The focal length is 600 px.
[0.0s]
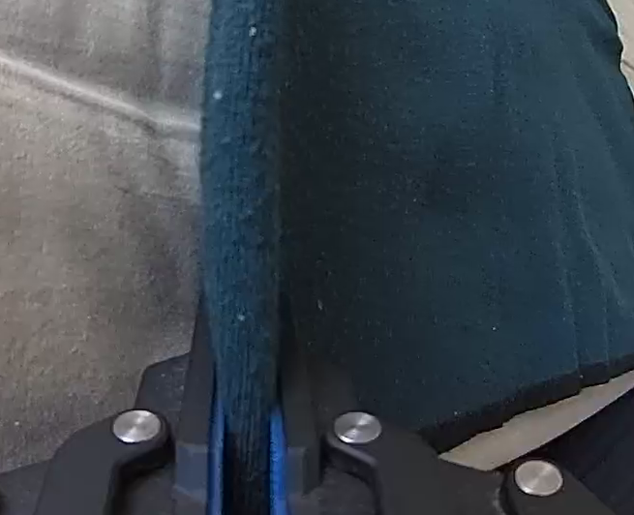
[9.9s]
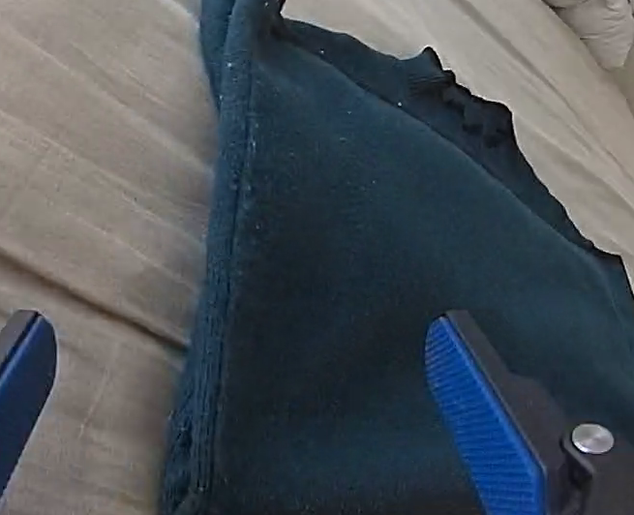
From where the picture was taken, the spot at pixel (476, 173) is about 354 mm away.
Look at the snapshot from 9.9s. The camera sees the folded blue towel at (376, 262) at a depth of 243 mm.
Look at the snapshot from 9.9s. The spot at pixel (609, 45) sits 1355 mm from the camera.
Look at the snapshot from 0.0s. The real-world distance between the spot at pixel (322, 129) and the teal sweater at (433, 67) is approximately 68 mm.
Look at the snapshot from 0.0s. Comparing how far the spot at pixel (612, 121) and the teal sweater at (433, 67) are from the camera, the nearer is the teal sweater at (433, 67).
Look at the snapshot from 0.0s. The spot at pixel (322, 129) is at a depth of 160 mm.
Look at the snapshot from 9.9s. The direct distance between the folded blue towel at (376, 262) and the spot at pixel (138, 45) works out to 129 mm.
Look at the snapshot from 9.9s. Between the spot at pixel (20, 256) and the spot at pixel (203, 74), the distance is 123 mm.
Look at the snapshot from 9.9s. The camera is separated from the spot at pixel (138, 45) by 214 mm.
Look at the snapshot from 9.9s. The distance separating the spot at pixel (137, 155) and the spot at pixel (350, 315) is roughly 95 mm.
